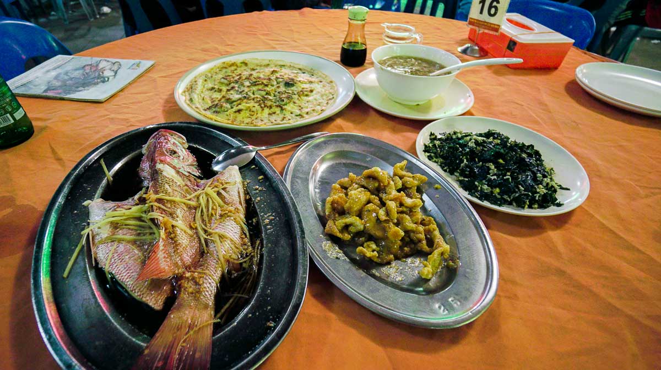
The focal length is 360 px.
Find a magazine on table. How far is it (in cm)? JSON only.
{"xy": [79, 78], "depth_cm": 57.8}
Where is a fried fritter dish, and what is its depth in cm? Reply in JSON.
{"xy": [386, 218], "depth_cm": 36.8}
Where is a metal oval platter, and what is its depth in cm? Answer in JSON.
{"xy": [395, 276], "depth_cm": 34.5}
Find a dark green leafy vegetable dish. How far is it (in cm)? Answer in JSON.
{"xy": [496, 168], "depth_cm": 44.5}
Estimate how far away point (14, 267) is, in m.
0.338
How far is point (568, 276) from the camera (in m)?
0.364
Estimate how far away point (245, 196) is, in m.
0.384
